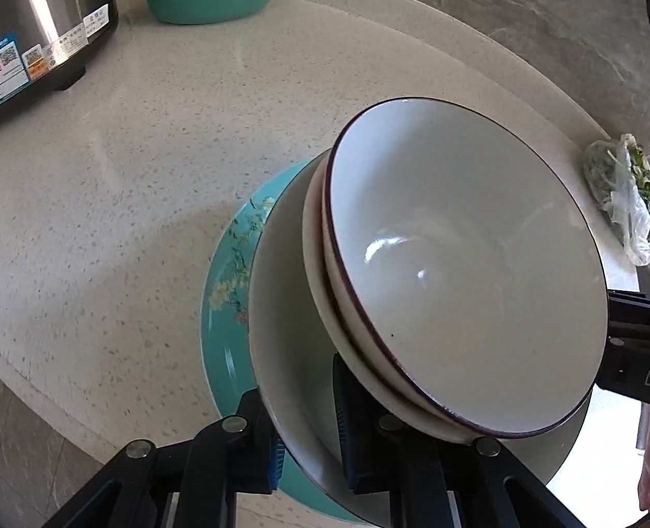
Quick check: how far is the red-rimmed bowl at (467, 270) from the point at (538, 85)? Tell me briefly. Answer: Close to 45.8 centimetres.
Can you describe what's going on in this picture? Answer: A stack of pale bowls, the top ones with dark rims, sits tilted on a turquoise plate with a floral pattern, on a speckled light countertop. Black gripper parts reach in from the bottom and right edges. Part of a dark appliance with labels shows at the top left, and a clear plastic bag with something green in it is at the right.
which is deeper the point at (236, 385) or the point at (359, 478)
Tell me briefly. Answer: It would be the point at (236, 385).
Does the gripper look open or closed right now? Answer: It looks open, with its black fingers spread apart around the dishes.
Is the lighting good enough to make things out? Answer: Yes, bright and mostly clear
From where this photo was taken, how far away is the point at (58, 409)? Tell me briefly. Answer: About 12.1 centimetres.
Looking at this photo, is the red-rimmed bowl at (467, 270) or the point at (538, 85) farther from where the picture was taken? Tell me briefly. Answer: The point at (538, 85) is further away.
